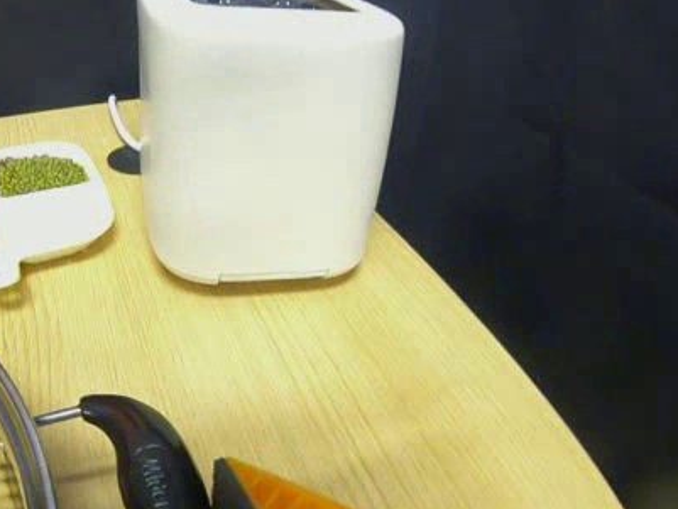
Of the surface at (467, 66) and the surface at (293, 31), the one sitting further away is the surface at (467, 66).
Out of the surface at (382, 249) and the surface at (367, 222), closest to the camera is the surface at (367, 222).
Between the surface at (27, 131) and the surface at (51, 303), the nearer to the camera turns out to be the surface at (51, 303).
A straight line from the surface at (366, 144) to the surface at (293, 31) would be 2.7 inches long.
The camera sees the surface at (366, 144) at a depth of 10.0 inches.
